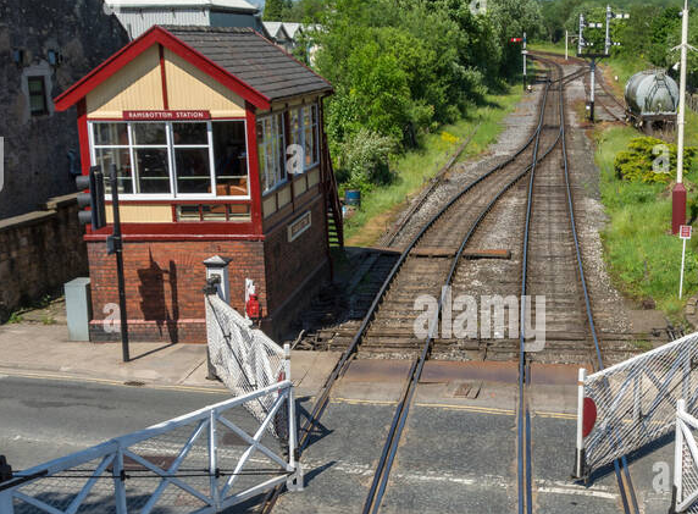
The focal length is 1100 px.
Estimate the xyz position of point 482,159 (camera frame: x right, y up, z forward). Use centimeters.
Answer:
(606, 438, 5015)

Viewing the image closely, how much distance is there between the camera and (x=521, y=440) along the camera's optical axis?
15.5 m

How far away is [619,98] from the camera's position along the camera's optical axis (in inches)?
3128

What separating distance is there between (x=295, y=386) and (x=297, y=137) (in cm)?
848

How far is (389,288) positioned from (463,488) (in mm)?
12310

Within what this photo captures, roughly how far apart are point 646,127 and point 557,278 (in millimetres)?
31544

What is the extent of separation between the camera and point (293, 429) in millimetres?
14262

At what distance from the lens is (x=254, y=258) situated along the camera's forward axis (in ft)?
70.5

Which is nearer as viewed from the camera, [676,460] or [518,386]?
[676,460]

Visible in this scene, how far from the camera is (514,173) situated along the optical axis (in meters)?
44.8

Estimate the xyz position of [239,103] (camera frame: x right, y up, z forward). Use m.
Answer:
(-1.98, 2.81, 21.27)

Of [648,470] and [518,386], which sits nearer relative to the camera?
[648,470]

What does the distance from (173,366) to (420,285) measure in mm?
7611

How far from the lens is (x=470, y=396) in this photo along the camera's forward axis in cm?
1806

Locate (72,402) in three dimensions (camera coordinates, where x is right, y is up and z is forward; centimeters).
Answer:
(-450, -241, 1857)

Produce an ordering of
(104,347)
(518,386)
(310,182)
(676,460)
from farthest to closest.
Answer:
1. (310,182)
2. (104,347)
3. (518,386)
4. (676,460)

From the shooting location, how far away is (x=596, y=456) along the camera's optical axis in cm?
1454

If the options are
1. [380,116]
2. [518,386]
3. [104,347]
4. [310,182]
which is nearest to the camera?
[518,386]

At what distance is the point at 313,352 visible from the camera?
20950mm

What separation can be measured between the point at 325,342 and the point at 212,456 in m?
8.70

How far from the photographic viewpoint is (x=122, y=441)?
1173cm

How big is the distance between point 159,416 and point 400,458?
4.25 m

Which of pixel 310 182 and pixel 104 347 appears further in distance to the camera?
pixel 310 182
